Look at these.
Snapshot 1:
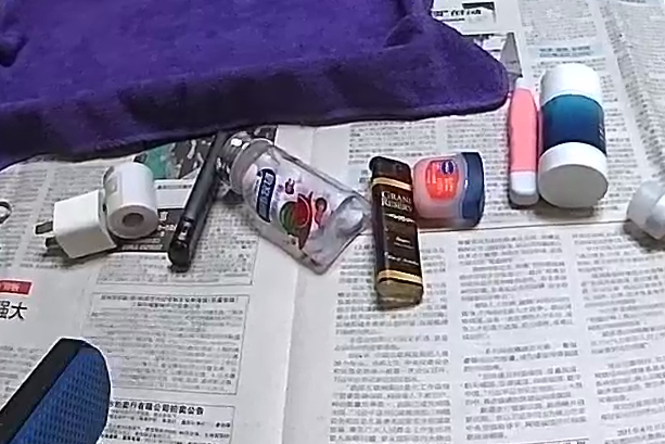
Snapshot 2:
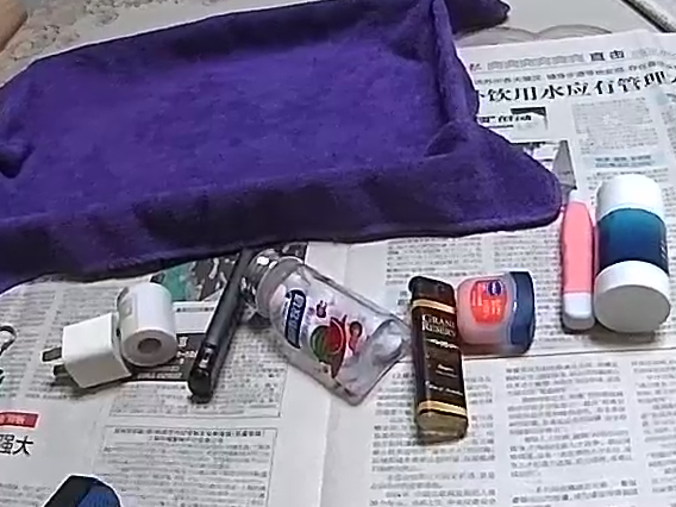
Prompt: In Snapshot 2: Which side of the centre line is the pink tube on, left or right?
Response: right

